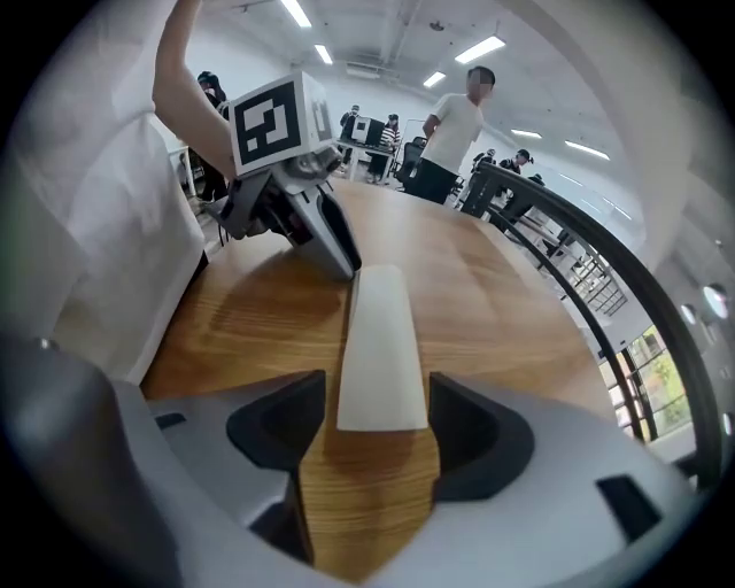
Need depth of pixel (411, 276) from the camera. No need to be exact. Tell me briefly. Depth: 25 cm.
Depth of pixel (364, 134) from the viewer? No need to be exact. Tell me briefly. Pixel (364, 134) sits about 234 cm away.
From where this photo was taken, how far away is pixel (335, 327)? No need to be exact. Tell me briefly. About 16 cm from the camera.
Judging by depth only, is pixel (329, 198) nearer to the viewer than pixel (524, 273)? Yes
I'd like the distance from the camera to pixel (331, 353). No need to be exact. Tell me briefly. Estimated at 14 cm.
Roughly how far is pixel (524, 273) from pixel (411, 276) in the actual scene? No need to be exact. Tell me briefly. Looks like 39 cm.
